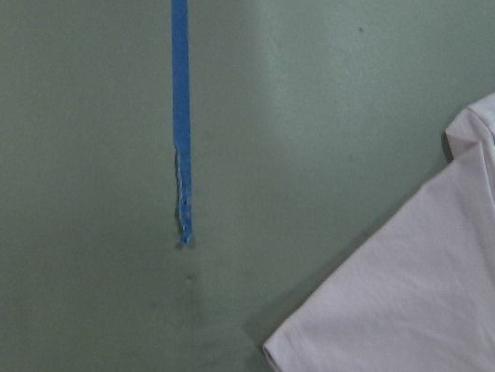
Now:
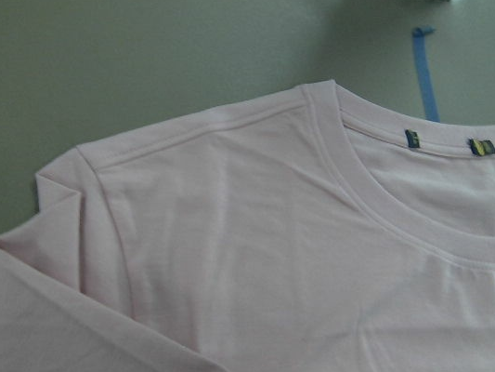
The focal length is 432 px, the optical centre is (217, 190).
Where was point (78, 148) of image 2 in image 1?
[469, 108]
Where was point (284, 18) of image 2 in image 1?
out of view
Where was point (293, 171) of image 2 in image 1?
out of view
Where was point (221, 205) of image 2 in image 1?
out of view
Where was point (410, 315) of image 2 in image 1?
out of view
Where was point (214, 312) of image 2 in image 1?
out of view
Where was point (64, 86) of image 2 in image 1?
[446, 61]
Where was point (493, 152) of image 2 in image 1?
out of view
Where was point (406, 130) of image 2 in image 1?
out of view
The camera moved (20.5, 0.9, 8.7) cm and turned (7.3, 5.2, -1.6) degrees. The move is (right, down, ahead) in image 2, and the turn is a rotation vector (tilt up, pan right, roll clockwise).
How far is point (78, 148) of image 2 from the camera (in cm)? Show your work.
Match in image 1: (469, 108)
Lens distortion: small
Without the rotation = (469, 108) rotated by (-7.3, -5.2, 1.6) degrees = (417, 173)
Disparity in x = 417 − 78 = 339 px
Pixels from centre = 417 − 217 = 200 px
Depth = (focal length × move right − pixels from centre × move ahead) ÷ disparity = (432 × 20.5 − 200 × 8.7) ÷ 339 = (8856 − 1740) ÷ 339 = 7116 ÷ 339 = 21.0 cm
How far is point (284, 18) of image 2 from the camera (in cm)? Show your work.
Match in image 1: out of view, so can't triangulate
Depth ≈ 27.5 cm
